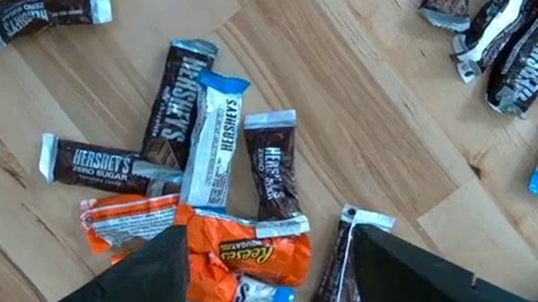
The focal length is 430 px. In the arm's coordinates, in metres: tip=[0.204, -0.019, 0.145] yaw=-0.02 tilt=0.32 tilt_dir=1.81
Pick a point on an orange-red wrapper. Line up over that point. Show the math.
Orange-red wrapper: pixel (248, 252)
Where the gripper would land: (274, 189)
Offset right in the image ≈ -0.014 m
Offset up in the image ≈ -0.038 m
Image right, in the arm's axes = (cos(yaw), sin(yaw)) = (cos(-0.02), sin(-0.02)) = (1.000, -0.020)
Image up, in the arm's axes = (-sin(yaw), cos(yaw)) = (0.020, 1.000)
Move = offset right × image right + offset up × image up = -0.014 × (1.000, -0.020) + (-0.038) × (0.020, 1.000) = (-0.015, -0.038) m
New position = tip + move = (0.204, -0.019) + (-0.015, -0.038) = (0.189, -0.057) m
Length of the move = √((-0.015)² + (-0.038)²) = 0.041 m
Lined up to begin with (within 0.02 m)? 0.041 ≥ 0.02, so no
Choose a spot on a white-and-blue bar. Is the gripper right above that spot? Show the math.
White-and-blue bar: pixel (212, 144)
Where the gripper would land: (274, 189)
Offset right in the image ≈ -0.036 m
Offset up in the image ≈ 0.026 m
Image right, in the arm's axes = (cos(yaw), sin(yaw)) = (cos(-0.02), sin(-0.02)) = (1.000, -0.020)
Image up, in the arm's axes = (-sin(yaw), cos(yaw)) = (0.020, 1.000)
Move = offset right × image right + offset up × image up = -0.036 × (1.000, -0.020) + 0.026 × (0.020, 1.000) = (-0.035, 0.027) m
New position = tip + move = (0.204, -0.019) + (-0.035, 0.027) = (0.169, 0.008) m
Length of the move = √((-0.035)² + 0.027²) = 0.044 m
Lined up (within 0.02 m)? 0.044 ≥ 0.02, so no
